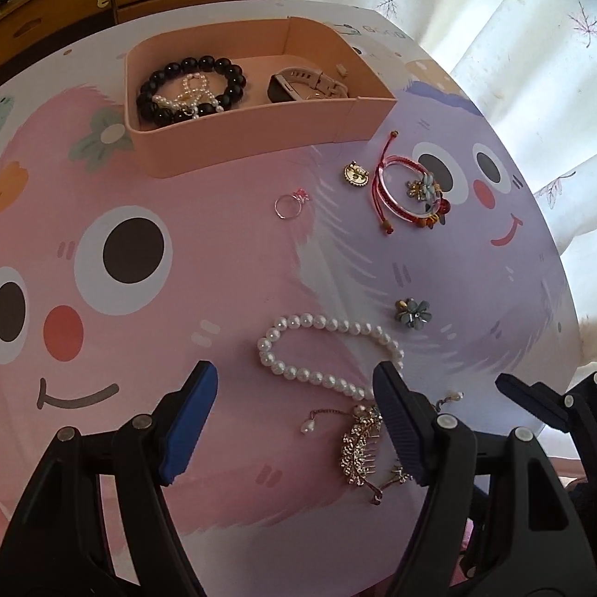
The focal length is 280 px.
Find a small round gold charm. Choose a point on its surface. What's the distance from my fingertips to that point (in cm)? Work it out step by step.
Where the fingertips would meet: at (295, 359), depth ≈ 13.1 cm
Small round gold charm: at (356, 173), depth ≈ 19.1 cm
Forward = object depth - fingertip depth = 19.1 - 13.1 = 6.0 cm
Right of the fingertips ≈ 4.3 cm
Down from the fingertips ≈ -11.6 cm
Straight-line distance = √(forward² + right² + down²) = √(6.0² + 4.3² + (-11.6)²) = 13.7 cm
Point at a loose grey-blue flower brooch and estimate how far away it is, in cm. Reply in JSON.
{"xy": [413, 312], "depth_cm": 17.5}
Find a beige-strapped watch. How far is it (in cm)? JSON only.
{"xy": [304, 84], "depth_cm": 20.6}
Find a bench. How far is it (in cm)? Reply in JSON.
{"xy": [230, 255], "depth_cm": 16.2}
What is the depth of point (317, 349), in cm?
16.1
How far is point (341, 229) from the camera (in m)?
0.182
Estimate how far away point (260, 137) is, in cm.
16.5
